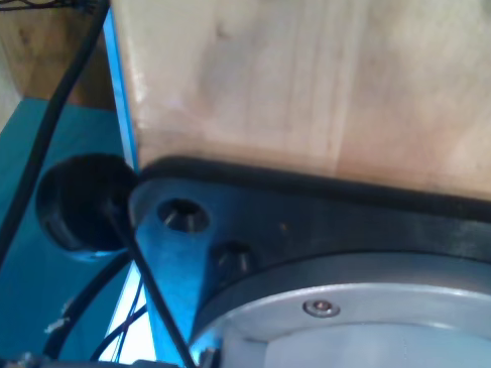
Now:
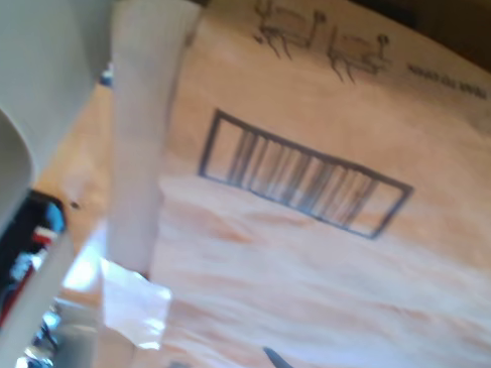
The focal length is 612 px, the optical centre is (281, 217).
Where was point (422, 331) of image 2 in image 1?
out of view
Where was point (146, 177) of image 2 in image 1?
out of view
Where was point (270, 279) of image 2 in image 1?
out of view
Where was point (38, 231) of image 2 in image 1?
out of view
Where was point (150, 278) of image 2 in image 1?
out of view
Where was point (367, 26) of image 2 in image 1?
out of view
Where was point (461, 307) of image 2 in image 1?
out of view
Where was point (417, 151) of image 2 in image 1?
out of view
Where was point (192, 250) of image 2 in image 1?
out of view
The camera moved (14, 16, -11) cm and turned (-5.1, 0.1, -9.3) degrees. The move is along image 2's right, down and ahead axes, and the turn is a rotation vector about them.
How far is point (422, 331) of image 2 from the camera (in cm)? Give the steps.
Same point in image 1: out of view, so can't triangulate
Estimated depth ≈ 36.0 cm
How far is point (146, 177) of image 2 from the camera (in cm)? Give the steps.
Same point in image 1: out of view, so can't triangulate
Estimated depth ≈ 30.2 cm
